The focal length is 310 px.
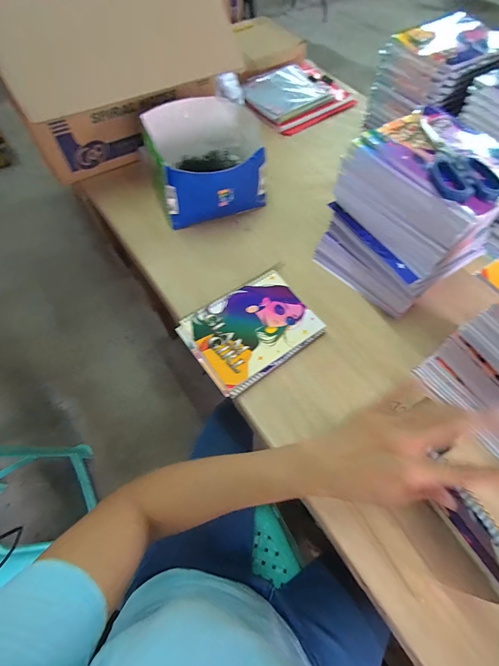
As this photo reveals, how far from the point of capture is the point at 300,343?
1.668 ft

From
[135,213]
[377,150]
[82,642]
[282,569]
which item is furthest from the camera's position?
[135,213]

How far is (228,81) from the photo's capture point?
0.84 meters

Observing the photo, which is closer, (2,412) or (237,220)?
(237,220)

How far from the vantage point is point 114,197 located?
75.6 cm

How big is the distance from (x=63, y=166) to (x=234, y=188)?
16.17 inches

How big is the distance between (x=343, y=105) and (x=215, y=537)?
44.85 inches

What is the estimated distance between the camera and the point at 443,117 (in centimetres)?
46.3

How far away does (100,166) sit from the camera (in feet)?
2.42

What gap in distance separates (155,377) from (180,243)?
944 millimetres

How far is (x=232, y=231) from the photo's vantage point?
2.170 feet

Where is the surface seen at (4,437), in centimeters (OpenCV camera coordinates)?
(-107.0, 45.7, 134.7)

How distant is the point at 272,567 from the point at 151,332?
4.124ft

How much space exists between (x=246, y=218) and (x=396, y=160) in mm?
332

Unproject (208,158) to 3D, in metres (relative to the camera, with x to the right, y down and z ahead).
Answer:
(-0.097, -0.418, 0.739)

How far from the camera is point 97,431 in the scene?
4.522 feet

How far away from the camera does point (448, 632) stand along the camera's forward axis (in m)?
0.35

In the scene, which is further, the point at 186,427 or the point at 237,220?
the point at 186,427

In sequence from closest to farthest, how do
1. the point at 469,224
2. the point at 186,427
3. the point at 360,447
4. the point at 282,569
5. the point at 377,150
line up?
the point at 360,447 → the point at 469,224 → the point at 377,150 → the point at 282,569 → the point at 186,427

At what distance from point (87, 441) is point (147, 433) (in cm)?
24.9

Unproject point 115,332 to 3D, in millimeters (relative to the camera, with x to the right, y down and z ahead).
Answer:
(-711, -1, 1633)

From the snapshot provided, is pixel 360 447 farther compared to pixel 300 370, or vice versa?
pixel 300 370

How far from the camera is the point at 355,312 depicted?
0.59 m
